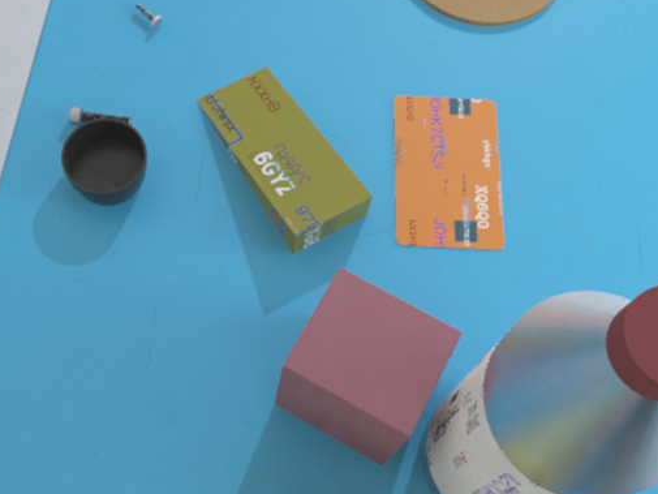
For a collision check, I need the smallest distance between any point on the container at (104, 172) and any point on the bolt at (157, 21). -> ~7.0 cm
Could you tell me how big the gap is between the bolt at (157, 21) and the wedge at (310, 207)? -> ~4.9 cm
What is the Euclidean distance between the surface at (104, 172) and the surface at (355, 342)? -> ~16.8 cm
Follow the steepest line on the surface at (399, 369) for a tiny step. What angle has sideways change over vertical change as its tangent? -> ~90°
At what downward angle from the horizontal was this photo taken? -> ~67°
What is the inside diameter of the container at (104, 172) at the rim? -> ~3.9 cm
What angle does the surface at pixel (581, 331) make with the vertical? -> ~29°
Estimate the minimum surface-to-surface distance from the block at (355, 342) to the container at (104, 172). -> ~11.1 cm
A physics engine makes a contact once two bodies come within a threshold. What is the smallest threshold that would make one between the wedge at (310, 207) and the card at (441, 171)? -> ~1.5 cm
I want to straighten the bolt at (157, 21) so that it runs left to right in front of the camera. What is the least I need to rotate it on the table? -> ~43°
